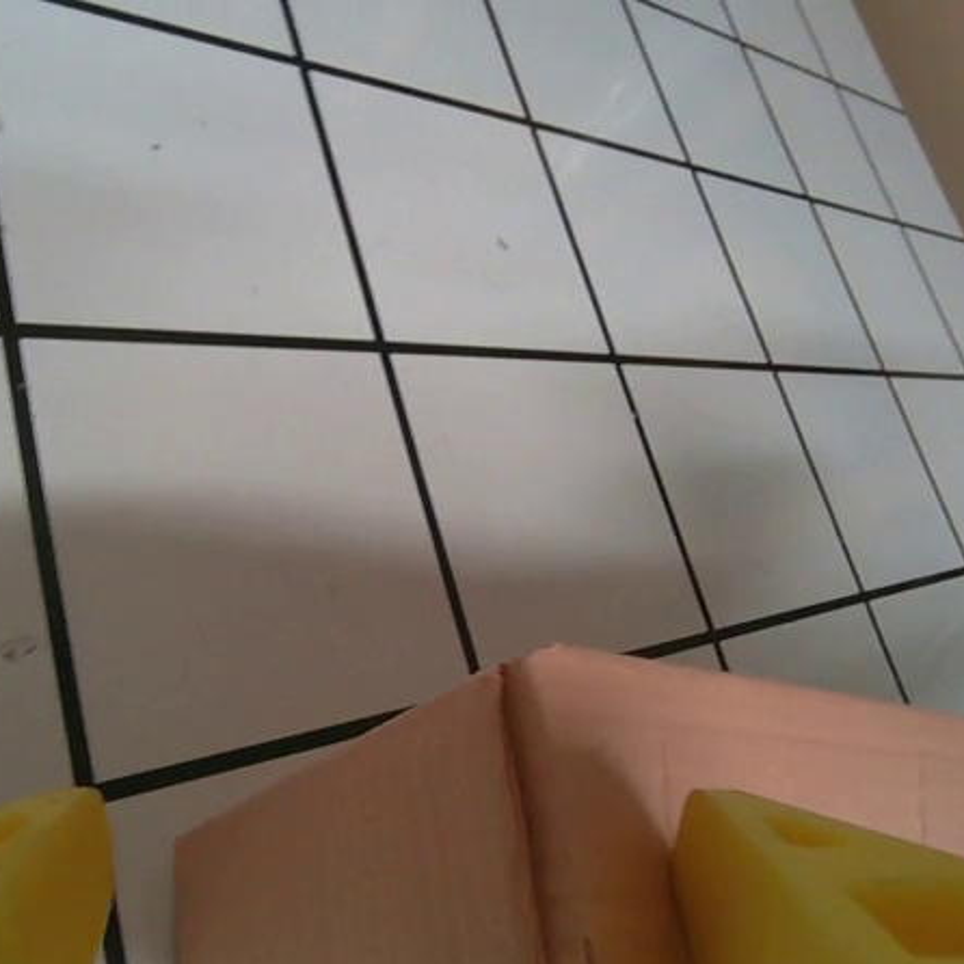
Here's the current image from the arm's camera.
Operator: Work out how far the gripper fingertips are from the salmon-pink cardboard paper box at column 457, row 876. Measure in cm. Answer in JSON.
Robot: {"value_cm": 1.0}
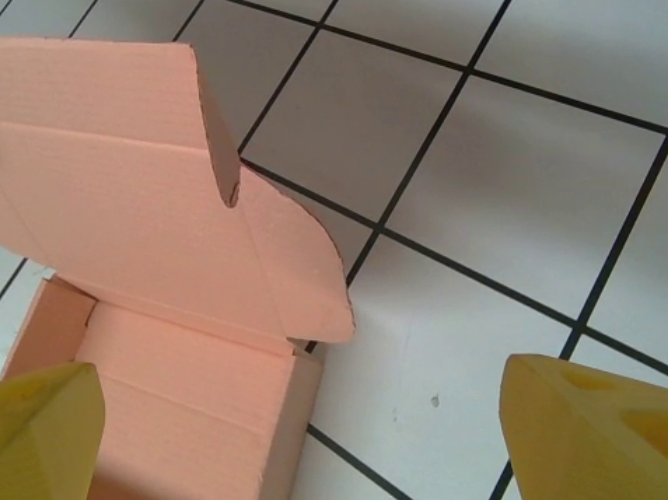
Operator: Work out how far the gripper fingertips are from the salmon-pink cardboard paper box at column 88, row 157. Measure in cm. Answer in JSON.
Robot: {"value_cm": 13.9}
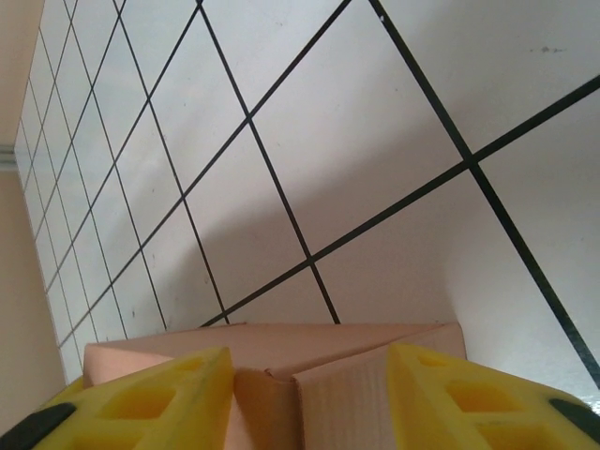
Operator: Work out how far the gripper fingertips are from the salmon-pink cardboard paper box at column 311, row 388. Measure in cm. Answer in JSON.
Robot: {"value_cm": 0.8}
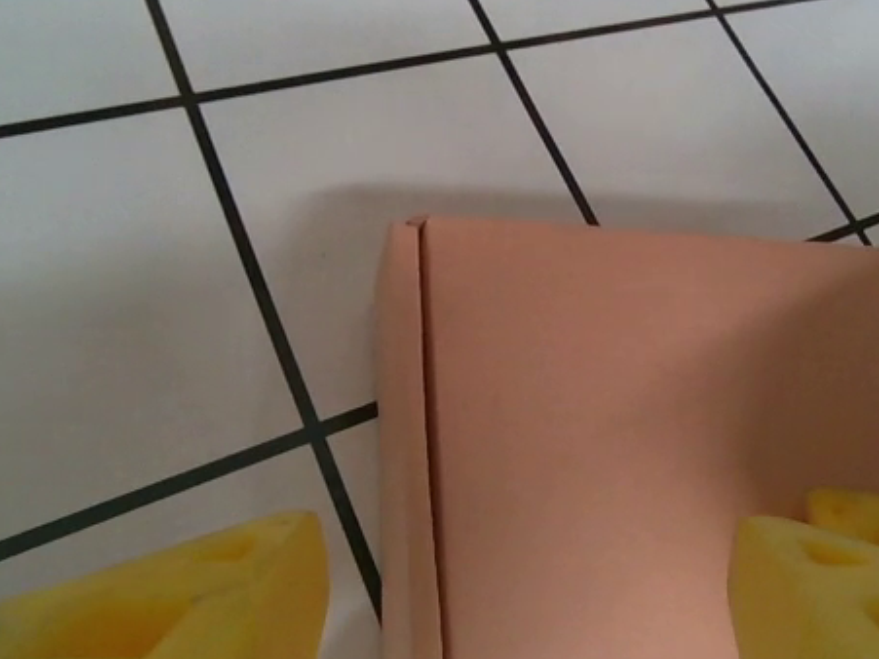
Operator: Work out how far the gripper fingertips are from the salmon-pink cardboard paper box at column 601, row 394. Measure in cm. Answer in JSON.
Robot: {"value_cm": 7.3}
